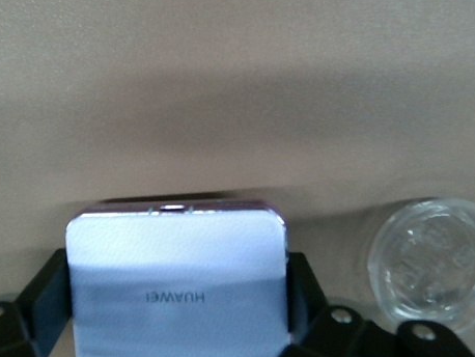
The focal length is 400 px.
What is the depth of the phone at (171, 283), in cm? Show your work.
Actual size ≈ 7.3 cm
Opposite edges: (71, 283), (285, 283)
Size in the image = 285 - 71 = 214 px
Depth = focal length · actual size / size in the image = 400 · 7.3 / 214 = 13.6 cm
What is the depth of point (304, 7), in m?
0.154
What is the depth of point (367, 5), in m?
0.156
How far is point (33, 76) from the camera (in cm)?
14.7
